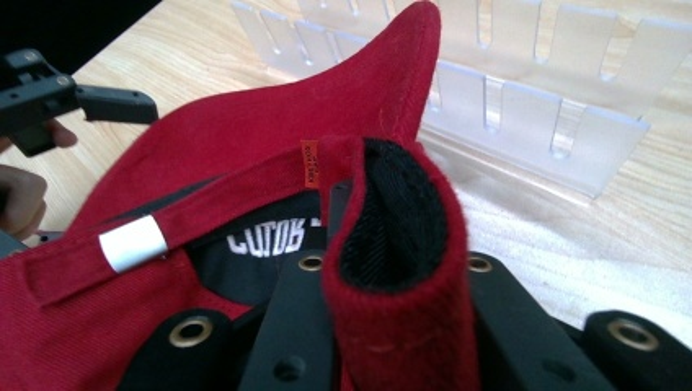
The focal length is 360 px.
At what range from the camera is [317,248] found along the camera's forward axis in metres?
0.089

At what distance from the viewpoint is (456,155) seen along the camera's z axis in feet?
0.800

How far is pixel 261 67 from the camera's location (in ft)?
1.135

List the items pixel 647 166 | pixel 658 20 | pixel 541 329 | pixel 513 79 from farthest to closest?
pixel 513 79, pixel 647 166, pixel 658 20, pixel 541 329

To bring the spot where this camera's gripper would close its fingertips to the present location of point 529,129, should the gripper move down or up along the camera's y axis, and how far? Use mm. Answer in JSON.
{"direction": "up", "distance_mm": 43}

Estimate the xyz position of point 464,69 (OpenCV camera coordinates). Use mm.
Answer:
(64, -68, 191)

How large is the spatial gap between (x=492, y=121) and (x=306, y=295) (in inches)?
7.10

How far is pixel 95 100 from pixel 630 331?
0.757 feet

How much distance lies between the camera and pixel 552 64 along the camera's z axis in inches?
9.07

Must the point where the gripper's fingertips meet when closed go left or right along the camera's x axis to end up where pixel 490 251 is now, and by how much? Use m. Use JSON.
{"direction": "right", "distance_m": 0.076}

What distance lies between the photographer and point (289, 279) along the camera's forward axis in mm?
73

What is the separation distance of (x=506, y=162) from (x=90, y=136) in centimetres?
39.1

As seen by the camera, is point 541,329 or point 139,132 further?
point 139,132

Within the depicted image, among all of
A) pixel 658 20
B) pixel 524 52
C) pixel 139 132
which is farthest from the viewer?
pixel 139 132

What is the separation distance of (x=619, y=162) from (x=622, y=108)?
0.074 metres

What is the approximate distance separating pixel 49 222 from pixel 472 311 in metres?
0.382

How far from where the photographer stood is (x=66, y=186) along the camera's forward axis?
0.333 m

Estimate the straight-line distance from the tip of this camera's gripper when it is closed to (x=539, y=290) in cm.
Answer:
13.4

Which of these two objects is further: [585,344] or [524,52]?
[524,52]

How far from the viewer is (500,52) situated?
0.248 meters

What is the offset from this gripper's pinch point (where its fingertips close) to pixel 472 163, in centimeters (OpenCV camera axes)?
(7.7, -2.8, 12.6)

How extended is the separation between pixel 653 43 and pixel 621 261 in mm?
116

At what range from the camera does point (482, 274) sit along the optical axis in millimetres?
77

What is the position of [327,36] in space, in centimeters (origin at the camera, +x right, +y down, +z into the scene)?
(-1.3, -11.1, 24.8)

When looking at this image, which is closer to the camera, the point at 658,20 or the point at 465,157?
the point at 658,20

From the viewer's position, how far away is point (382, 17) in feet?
0.955

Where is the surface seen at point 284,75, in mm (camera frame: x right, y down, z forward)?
(-57, -112, 331)
